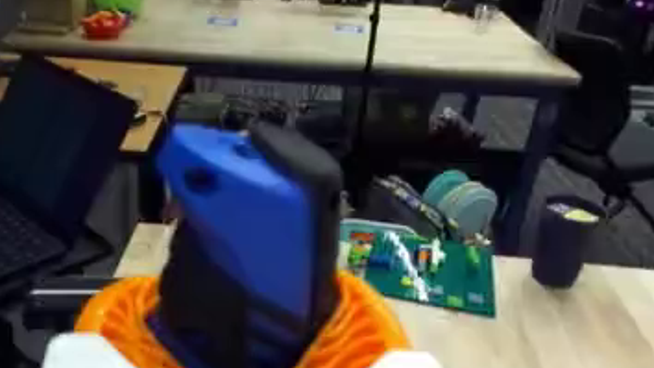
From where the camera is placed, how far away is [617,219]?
2.892 m

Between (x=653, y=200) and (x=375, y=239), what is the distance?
2536 mm

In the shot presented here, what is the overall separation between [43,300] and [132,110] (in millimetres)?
625

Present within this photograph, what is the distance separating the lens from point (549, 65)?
221.7cm

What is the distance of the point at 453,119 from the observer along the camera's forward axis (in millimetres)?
2663

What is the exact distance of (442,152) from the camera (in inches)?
93.78

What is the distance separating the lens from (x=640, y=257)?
2.633m

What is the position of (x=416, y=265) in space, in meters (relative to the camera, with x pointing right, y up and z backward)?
(0.112, -0.105, -0.884)

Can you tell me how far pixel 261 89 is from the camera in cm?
315.6

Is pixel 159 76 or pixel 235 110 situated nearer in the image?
pixel 159 76

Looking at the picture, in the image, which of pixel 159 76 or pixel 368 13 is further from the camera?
pixel 368 13

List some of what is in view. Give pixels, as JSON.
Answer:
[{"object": "screwdriver", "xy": [241, 250]}]

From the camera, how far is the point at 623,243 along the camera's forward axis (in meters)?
2.724

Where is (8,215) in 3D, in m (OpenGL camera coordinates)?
(-0.437, -0.042, -0.880)

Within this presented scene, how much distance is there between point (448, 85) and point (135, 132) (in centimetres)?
105.2

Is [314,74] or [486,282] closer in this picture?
[486,282]

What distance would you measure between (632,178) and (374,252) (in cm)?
169.2

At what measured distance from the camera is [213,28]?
2327mm
